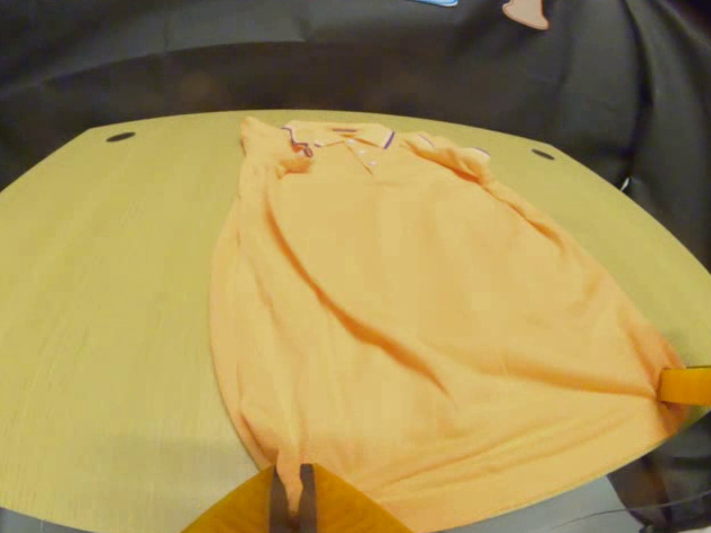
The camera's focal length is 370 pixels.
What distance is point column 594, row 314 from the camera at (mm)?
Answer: 271 mm
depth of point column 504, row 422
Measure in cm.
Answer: 17.8 cm
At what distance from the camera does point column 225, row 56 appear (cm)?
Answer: 64.8 cm
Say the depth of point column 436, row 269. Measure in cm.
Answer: 29.2 cm
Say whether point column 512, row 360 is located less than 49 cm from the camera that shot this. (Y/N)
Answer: Y
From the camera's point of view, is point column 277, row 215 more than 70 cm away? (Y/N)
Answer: N
